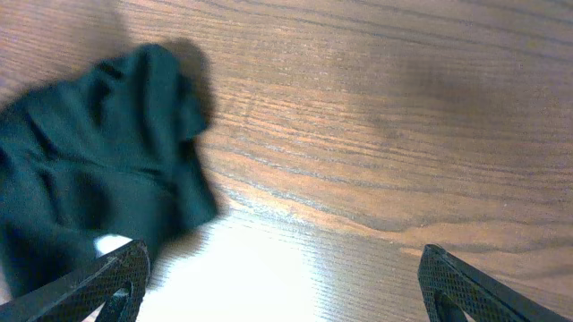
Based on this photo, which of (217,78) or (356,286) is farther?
(217,78)

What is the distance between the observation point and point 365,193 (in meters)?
0.269

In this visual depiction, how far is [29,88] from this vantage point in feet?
1.146

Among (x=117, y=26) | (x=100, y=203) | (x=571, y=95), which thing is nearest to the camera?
(x=571, y=95)

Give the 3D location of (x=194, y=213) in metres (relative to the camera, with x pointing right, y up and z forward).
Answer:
(-0.089, -0.054, 0.291)

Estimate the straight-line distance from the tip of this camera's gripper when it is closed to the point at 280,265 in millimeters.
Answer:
194

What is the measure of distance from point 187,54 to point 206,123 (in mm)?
82

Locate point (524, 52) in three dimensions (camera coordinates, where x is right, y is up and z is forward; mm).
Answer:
(213, 96, 255)

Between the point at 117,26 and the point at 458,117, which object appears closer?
the point at 458,117

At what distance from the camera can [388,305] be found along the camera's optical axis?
25.7cm

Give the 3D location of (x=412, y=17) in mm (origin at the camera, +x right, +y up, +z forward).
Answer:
(123, 136, 276)

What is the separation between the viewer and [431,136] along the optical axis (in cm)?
26.3

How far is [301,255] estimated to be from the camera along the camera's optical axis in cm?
27.5

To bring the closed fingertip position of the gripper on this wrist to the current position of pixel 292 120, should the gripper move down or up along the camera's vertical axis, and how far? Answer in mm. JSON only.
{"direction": "up", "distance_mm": 74}

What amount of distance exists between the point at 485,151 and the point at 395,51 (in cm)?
12.2

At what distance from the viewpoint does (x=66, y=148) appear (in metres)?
0.315

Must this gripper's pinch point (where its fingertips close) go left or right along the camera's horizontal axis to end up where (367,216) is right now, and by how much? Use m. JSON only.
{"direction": "right", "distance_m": 0.077}

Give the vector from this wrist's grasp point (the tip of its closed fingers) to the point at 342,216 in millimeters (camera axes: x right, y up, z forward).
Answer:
(55, -18, 176)

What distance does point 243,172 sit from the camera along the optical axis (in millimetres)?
292

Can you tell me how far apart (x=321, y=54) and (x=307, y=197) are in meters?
0.142

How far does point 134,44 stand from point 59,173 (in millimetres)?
165

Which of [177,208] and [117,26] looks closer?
[177,208]

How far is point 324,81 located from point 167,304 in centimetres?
27.5

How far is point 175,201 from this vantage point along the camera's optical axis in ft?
0.966

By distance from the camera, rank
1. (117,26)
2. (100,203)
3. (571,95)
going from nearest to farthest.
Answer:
1. (571,95)
2. (100,203)
3. (117,26)

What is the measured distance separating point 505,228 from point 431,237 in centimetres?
6.1

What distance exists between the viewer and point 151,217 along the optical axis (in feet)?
0.953
